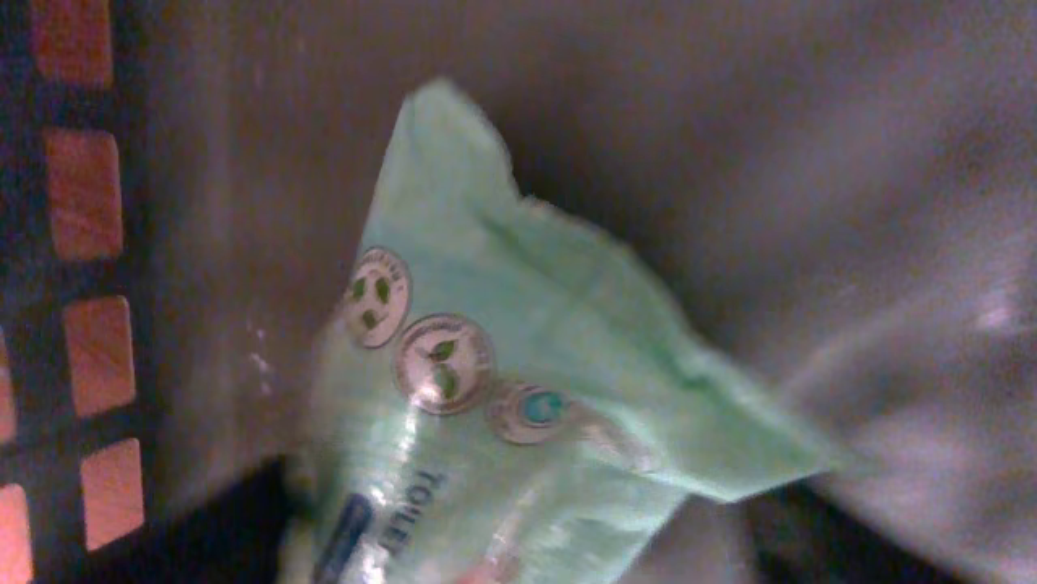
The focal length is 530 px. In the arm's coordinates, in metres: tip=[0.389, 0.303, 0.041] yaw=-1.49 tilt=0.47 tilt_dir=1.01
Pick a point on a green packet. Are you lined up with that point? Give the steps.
Green packet: at (530, 411)
Going straight down, the gripper lands at: (514, 479)
Gap right in the picture ≈ 0.007 m
Gap up in the picture ≈ 0.019 m
Picture right, in the arm's axes = (cos(yaw), sin(yaw)) = (cos(-1.49), sin(-1.49)) = (0.081, -0.997)
Picture up, in the arm's axes = (-sin(yaw), cos(yaw)) = (0.997, 0.081)
Move = gap right × picture right + gap up × picture up = 0.007 × (0.081, -0.997) + 0.019 × (0.997, 0.081) = (0.020, -0.005) m
Target = tip + move = (0.389, 0.303) + (0.020, -0.005) = (0.409, 0.298) m
Distance to move = √(0.020² + (-0.005)²) = 0.021 m
Lined up (within 0.02 m)? 0.021 ≥ 0.02, so no
